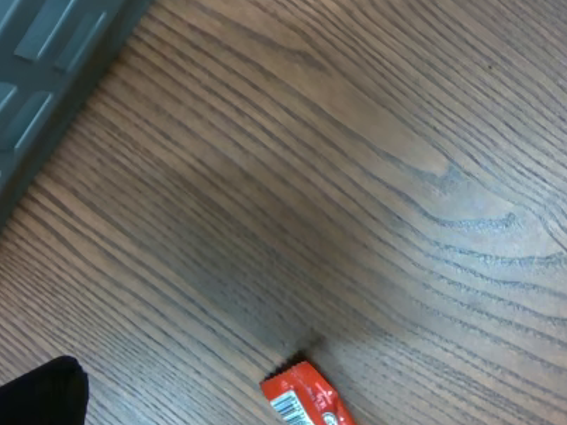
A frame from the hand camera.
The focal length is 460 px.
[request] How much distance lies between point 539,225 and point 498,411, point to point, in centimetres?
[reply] 9.4 centimetres
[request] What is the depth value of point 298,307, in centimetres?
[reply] 22.4 centimetres
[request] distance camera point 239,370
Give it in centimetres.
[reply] 23.0 centimetres
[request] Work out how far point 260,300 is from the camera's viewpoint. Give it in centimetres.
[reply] 22.6 centimetres
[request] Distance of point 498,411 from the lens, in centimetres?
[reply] 21.5 centimetres
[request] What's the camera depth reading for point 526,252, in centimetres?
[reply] 20.9 centimetres
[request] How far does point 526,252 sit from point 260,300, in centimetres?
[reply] 13.1 centimetres
